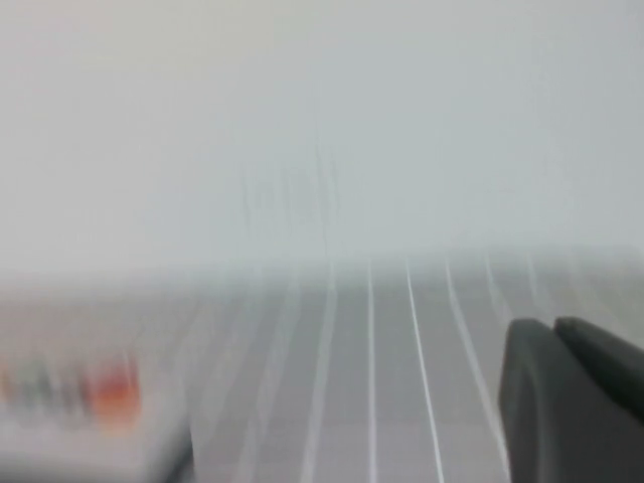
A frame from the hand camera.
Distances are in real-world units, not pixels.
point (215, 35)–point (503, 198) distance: 38.3 cm
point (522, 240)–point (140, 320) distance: 47.1 cm
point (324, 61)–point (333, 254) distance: 23.6 cm
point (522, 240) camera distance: 74.3 cm
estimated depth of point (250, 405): 53.5 cm
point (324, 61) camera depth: 68.3 cm
